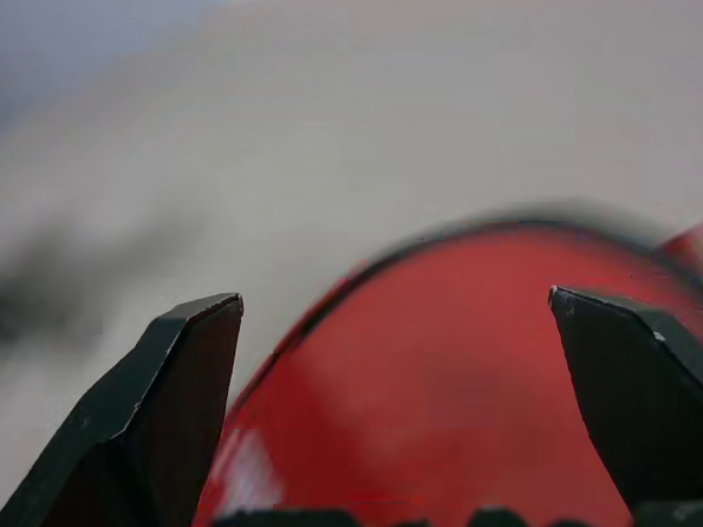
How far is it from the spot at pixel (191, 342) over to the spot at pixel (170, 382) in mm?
9 millimetres
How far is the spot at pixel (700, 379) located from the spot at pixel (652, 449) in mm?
15 millimetres
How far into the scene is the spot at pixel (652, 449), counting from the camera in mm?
72 millimetres
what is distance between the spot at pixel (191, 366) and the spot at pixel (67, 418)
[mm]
19 millimetres
